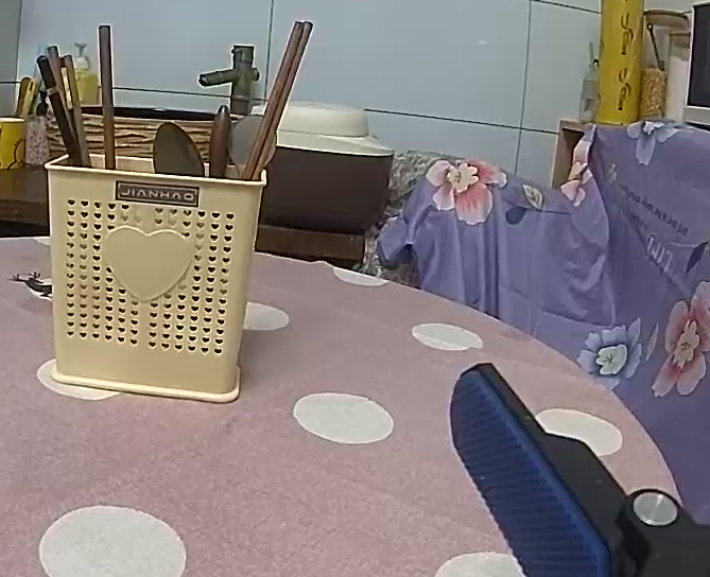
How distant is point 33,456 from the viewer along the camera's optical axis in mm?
331

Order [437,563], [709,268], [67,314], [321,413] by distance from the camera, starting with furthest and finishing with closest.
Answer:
[709,268]
[321,413]
[67,314]
[437,563]

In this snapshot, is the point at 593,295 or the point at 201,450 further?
the point at 593,295

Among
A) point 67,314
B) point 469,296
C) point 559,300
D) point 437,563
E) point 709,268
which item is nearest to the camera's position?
point 437,563

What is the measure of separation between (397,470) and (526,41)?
125.8 cm

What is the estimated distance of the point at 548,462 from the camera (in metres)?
0.094

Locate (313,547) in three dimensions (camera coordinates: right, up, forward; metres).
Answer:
(-0.015, -0.130, 0.310)

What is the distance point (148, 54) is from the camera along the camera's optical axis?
1.324 m

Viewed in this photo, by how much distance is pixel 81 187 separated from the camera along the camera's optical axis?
14.87 inches

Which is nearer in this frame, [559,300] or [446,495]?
[446,495]

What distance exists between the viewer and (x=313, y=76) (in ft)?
4.519

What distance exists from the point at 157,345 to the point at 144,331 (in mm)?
13

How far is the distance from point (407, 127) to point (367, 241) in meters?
0.509

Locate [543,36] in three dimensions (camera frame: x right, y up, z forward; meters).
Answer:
(0.463, 0.554, 1.395)

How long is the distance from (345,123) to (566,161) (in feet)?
2.322

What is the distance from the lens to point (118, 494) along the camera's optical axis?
320 millimetres

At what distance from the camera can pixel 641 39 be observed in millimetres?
1197

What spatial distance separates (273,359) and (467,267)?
1.675ft

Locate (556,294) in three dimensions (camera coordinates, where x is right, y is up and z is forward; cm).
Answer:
(33.3, -1.8, 103.8)

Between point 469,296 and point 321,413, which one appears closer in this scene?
point 321,413

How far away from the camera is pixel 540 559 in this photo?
9.0 cm

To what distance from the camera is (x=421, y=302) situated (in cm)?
71.0

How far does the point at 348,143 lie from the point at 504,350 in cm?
46.6
